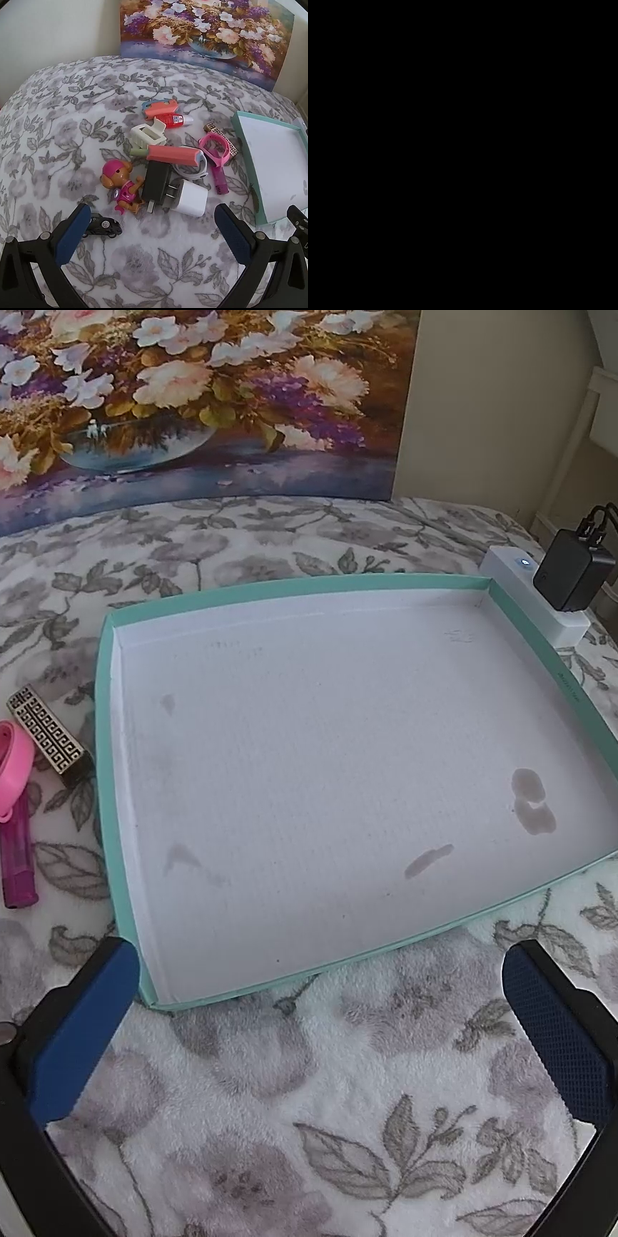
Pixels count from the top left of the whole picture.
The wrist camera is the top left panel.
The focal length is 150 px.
How far is the coral pen-like case located at (174,154) to the spot at pixel (243,117) (cm)?

roughly 21.9 centimetres

Depth of the red bottle located at (173,119) from the viewer (cm)?

roughly 25.9 centimetres

From the camera's point of view, is the black toy car located at (103,225) or the white charger located at (190,198) farther away?

the white charger

The spot at pixel (243,117) nearer to the lens than the cream clip located at (147,135)? True or false?

false

Depth-wise, the spot at pixel (168,136) or the black charger located at (156,183): which comes first?

the black charger located at (156,183)

What's the z-distance of the spot at pixel (157,77) from the camera (cm)?

roughly 36.0 centimetres

Report the depth value at the coral pen-like case located at (174,154). [cm]

roughly 17.8 centimetres

Estimate the camera's range to the spot at pixel (105,223). [cm]

roughly 15.4 centimetres

